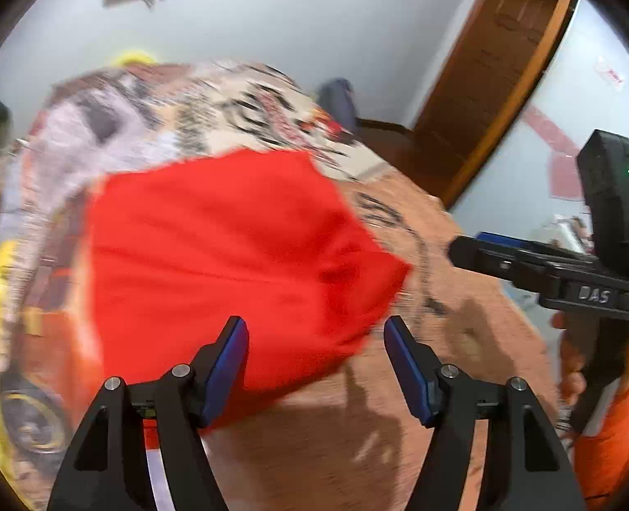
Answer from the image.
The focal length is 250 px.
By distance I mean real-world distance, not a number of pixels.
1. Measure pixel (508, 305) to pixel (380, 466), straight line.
Roughly 32.3 centimeters.
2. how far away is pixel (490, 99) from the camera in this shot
Roughly 117.0 centimeters.
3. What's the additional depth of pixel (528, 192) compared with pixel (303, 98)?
Roughly 17.6 centimeters.
